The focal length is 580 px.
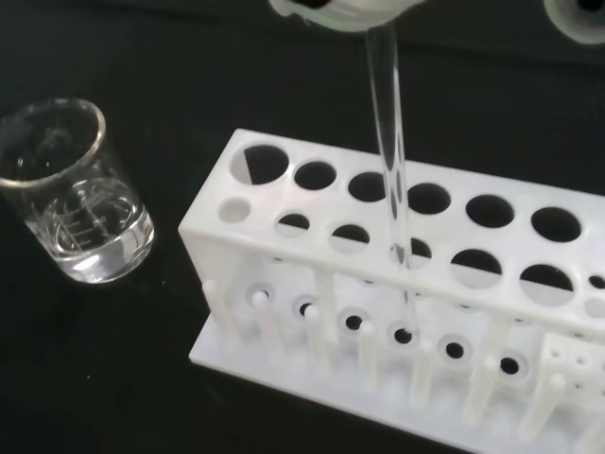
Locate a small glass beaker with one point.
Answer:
[75,194]

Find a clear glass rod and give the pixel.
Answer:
(389,150)

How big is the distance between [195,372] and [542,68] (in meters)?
0.345

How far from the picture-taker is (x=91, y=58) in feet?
1.708

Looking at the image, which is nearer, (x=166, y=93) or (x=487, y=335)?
(x=487, y=335)

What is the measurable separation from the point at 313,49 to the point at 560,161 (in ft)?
0.731

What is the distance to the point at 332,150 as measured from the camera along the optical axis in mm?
301

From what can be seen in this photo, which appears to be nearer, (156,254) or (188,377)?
(188,377)

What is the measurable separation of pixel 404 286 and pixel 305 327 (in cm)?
9.6

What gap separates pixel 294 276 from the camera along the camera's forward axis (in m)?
0.356

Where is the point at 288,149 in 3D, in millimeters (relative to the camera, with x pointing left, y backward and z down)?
(9, -306, -41)

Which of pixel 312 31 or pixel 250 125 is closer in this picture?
pixel 250 125

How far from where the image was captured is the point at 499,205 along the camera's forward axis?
0.305 m

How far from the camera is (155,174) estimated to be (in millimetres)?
426

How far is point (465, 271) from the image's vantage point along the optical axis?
13.56 inches

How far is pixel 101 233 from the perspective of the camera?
344 millimetres

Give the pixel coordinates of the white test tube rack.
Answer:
(397, 312)

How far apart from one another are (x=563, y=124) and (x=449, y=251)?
217 millimetres

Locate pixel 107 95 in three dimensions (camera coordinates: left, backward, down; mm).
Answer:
(166, -487, -111)

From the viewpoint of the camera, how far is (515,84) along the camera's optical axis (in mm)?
447
